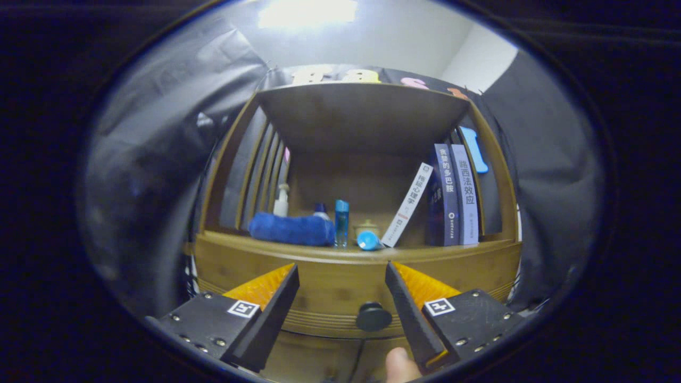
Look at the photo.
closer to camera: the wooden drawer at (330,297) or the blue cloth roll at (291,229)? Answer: The wooden drawer
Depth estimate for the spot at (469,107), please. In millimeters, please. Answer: 302 millimeters
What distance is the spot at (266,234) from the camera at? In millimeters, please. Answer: 285 millimeters
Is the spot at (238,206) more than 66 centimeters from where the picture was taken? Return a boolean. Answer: False
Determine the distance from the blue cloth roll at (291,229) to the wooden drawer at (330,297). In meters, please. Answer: 0.173 meters
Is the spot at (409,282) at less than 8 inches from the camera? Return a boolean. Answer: True
